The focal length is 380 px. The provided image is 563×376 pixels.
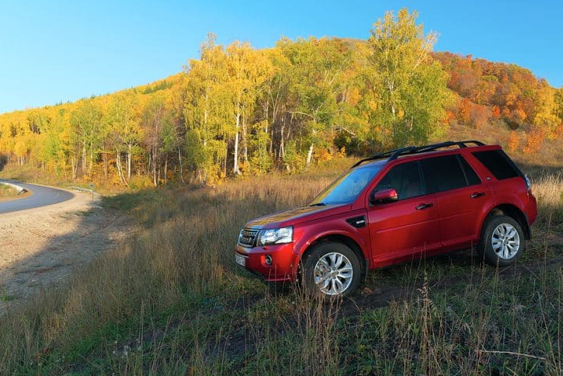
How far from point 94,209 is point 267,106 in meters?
21.2

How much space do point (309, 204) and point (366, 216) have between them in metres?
1.26

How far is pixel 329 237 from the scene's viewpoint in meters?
4.97

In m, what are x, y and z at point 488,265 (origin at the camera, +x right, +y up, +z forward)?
(3.10, -1.16, 5.70)

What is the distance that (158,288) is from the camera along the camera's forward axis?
6565 mm

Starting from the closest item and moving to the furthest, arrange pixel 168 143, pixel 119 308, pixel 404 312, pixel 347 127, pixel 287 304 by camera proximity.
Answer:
pixel 404 312, pixel 287 304, pixel 119 308, pixel 347 127, pixel 168 143

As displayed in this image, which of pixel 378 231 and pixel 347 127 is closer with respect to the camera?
pixel 378 231

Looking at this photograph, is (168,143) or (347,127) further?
(168,143)

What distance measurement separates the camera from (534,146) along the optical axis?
43463 mm

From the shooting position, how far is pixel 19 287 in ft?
36.3

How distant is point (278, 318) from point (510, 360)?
2.48 meters

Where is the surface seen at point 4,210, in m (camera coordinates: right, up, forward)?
(-17.57, -1.40, 24.33)

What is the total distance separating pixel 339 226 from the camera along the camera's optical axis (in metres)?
4.93

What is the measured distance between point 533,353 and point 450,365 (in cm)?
71

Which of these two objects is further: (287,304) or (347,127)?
(347,127)

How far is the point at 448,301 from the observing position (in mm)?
4260

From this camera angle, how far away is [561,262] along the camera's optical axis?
5495 mm

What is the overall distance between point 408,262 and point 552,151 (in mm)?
48827

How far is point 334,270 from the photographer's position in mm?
4851

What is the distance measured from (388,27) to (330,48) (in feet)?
25.4

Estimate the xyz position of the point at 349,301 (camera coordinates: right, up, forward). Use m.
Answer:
(0.87, -1.46, 4.92)

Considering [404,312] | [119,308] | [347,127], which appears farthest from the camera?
[347,127]

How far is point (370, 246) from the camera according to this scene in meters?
5.02
